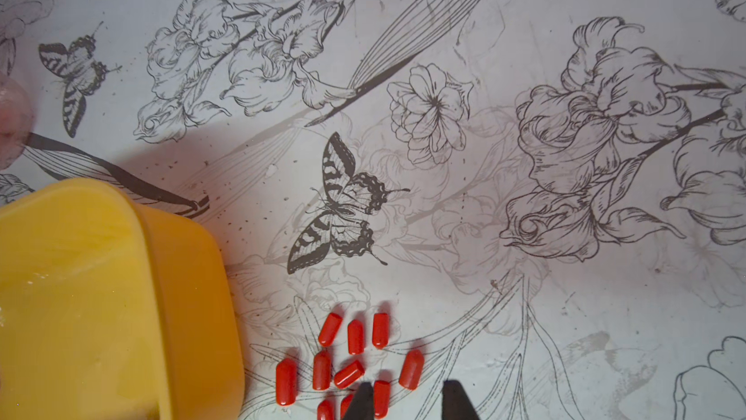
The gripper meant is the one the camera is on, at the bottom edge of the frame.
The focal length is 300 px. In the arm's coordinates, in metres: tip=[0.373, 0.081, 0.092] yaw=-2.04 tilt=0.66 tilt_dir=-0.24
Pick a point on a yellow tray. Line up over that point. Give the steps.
Yellow tray: at (114, 346)
Spot straight below the gripper: (434, 347)
Offset right in the picture ≈ -0.225 m
Offset up in the picture ≈ -0.009 m
Picture right, in the arm's axes = (cos(yaw), sin(yaw)) = (cos(-2.04), sin(-2.04)) = (-0.452, -0.892)
Picture up, in the arm's axes = (-sin(yaw), cos(yaw)) = (0.892, -0.452)
Move = offset right * picture right + offset up * picture up = -0.225 * (-0.452, -0.892) + (-0.009) * (0.892, -0.452) = (0.094, 0.205) m
Target = tip + move = (0.373, 0.081) + (0.094, 0.205) = (0.467, 0.286) m
Length of the move = sqrt(0.094^2 + 0.205^2) = 0.226 m
Lined up already (within 0.02 m)? 0.226 >= 0.02, so no
